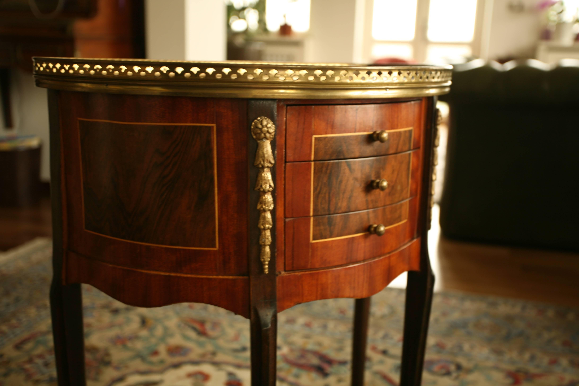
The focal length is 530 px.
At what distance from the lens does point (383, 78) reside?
885 mm

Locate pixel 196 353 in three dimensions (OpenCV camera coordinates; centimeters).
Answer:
(-31, 54, 177)

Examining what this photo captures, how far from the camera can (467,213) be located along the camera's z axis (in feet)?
9.76

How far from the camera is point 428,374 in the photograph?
1.67 m

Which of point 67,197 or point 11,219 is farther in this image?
point 11,219

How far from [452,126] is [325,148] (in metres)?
2.25

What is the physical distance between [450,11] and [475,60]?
20.4 feet

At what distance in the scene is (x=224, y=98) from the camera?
829mm

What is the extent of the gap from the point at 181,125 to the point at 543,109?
244 cm

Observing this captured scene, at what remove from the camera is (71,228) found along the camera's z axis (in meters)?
1.01

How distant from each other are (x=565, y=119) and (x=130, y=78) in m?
2.55

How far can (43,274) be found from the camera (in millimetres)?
2418

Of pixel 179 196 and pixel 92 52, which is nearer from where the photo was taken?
pixel 179 196

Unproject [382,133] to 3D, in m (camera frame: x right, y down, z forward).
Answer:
(0.16, -0.10, 0.91)

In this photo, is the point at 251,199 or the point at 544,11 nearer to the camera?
the point at 251,199

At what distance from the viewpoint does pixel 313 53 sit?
305 inches

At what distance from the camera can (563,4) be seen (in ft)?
24.4

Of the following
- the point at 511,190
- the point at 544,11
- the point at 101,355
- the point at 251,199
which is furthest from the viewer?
the point at 544,11

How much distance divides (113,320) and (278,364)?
0.69 metres

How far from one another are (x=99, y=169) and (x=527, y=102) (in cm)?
242

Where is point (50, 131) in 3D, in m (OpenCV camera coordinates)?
(-0.45, -0.11, 0.98)

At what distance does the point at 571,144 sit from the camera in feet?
9.02

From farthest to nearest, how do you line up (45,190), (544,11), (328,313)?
1. (544,11)
2. (45,190)
3. (328,313)
